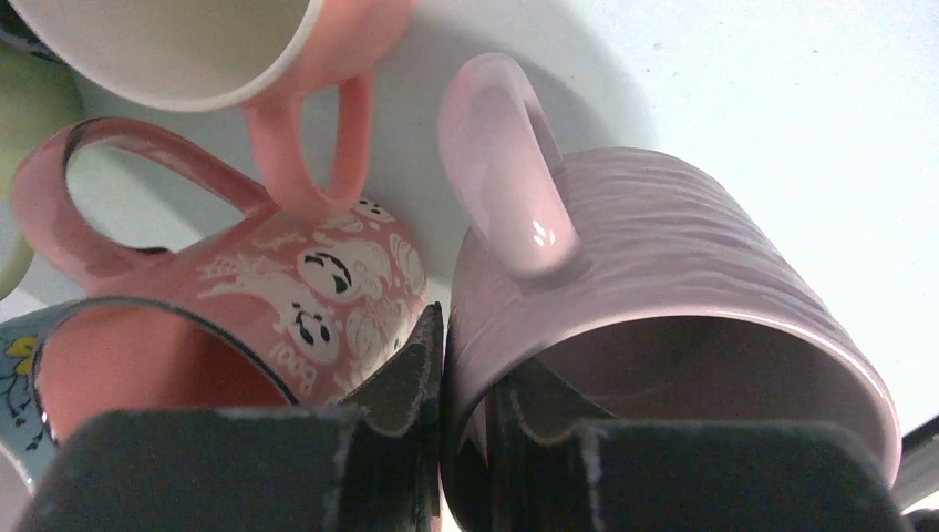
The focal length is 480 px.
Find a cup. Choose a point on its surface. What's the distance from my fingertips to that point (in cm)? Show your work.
Where the fingertips would meet: pixel (468, 320), depth ≈ 14.9 cm
Cup: pixel (259, 318), depth ≈ 12.3 cm
Forward = object depth - fingertip depth = 12.3 - 14.9 = -2.6 cm
Right of the fingertips ≈ -5.4 cm
Down from the fingertips ≈ -0.3 cm
Straight-line distance = √(forward² + right² + down²) = √((-2.6)² + (-5.4)² + (-0.3)²) = 6.0 cm
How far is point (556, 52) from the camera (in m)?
0.185
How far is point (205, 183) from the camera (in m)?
0.175
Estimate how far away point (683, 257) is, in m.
0.092
